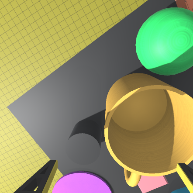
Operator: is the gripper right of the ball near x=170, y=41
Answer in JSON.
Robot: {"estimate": false}
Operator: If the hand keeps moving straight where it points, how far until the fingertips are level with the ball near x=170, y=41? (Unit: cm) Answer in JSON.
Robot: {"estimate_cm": 5.2}
